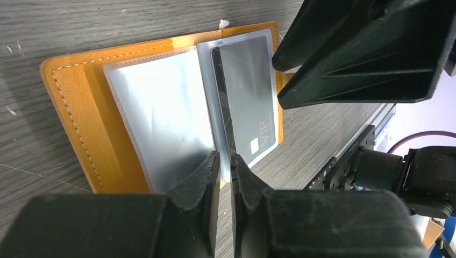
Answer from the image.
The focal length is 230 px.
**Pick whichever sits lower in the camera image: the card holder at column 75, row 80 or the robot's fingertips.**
The robot's fingertips.

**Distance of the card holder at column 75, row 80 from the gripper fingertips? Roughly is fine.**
Approx. 9 cm.

